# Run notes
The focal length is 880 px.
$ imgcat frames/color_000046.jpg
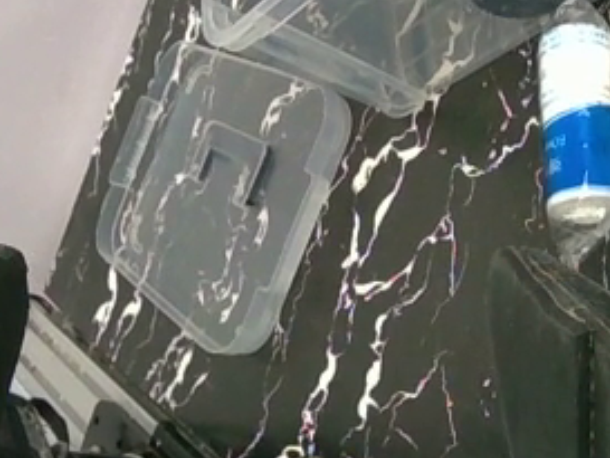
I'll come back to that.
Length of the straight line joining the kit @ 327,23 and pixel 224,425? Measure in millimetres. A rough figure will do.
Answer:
254 millimetres
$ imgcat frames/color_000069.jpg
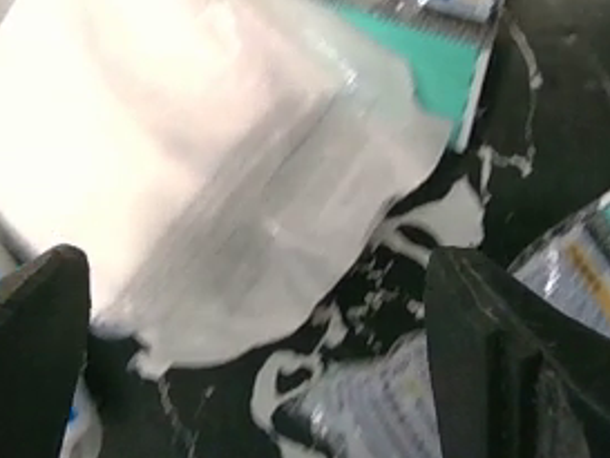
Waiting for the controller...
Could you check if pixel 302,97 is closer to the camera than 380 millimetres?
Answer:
yes
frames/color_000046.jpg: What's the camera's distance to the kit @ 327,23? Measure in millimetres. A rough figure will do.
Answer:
400 millimetres
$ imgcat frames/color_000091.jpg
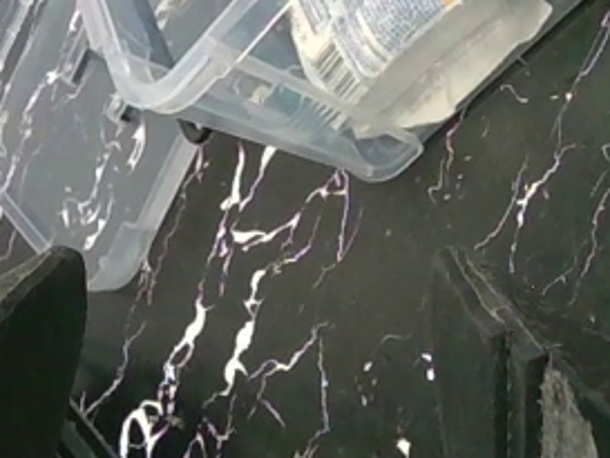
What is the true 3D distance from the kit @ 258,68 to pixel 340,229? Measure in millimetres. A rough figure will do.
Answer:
116 millimetres
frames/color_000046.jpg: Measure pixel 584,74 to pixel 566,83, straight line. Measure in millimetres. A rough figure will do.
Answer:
8 millimetres
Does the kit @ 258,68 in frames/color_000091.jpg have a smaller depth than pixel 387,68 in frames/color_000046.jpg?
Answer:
yes
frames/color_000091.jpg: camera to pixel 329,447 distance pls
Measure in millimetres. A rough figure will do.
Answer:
352 millimetres
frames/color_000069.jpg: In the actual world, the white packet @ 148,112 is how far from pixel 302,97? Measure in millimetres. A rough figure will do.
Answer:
35 millimetres
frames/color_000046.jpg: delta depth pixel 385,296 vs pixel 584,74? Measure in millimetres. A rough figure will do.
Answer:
97 millimetres
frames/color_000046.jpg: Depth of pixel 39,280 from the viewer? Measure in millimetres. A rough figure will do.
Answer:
812 millimetres
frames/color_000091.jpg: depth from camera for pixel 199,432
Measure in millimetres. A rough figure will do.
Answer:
403 millimetres
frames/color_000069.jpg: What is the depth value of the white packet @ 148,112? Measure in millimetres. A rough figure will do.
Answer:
177 millimetres
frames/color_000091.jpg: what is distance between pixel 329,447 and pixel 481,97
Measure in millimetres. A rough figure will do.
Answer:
149 millimetres
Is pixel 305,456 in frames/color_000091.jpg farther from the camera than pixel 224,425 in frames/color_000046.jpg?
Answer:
no
